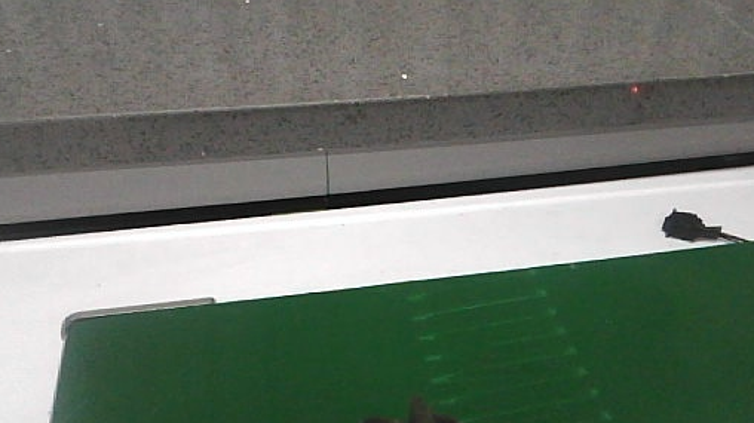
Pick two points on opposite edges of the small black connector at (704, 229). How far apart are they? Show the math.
Physical size ≈ 5.7 cm
Edges: (664, 222), (737, 236)
Apparent size = √((737 - 664)² + (236 - 222)²) = 74 px
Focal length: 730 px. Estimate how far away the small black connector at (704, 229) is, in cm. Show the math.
Depth = focal length · physical size / apparent size = 730 · 5.7 / 74 = 56.2 cm
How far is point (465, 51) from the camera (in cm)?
58.4
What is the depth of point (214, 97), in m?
0.516
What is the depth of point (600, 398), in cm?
36.3
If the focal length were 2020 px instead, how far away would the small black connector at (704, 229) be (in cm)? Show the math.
Depth = focal length · physical size / apparent size = 2020 · 5.7 / 74 = 155.6 cm
